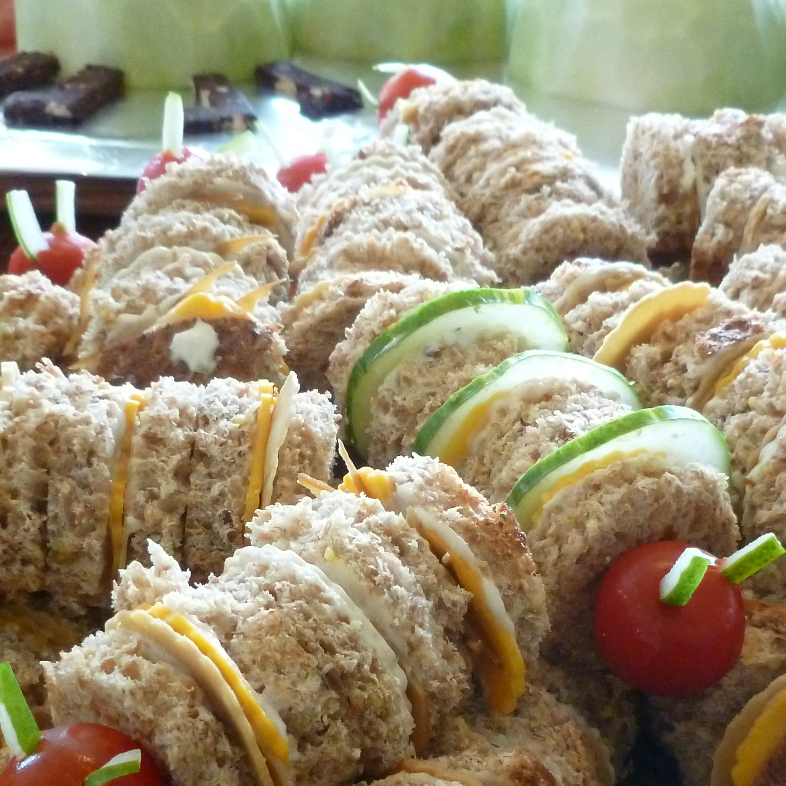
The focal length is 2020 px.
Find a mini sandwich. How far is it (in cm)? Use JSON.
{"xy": [17, 481], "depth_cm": 35.1}
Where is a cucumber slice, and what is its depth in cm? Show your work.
Position in the image: (443, 332)
Edges: (344, 388), (544, 298)
Size in pixels = √((544 - 344)² + (388 - 298)²) = 219 px
Physical size ≈ 4.5 cm
Depth = focal length · physical size / size in pixels = 2020 · 4.5 / 219 = 41.5 cm
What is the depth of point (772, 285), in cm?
45.3
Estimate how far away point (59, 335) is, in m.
0.438
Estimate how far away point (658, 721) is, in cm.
38.3
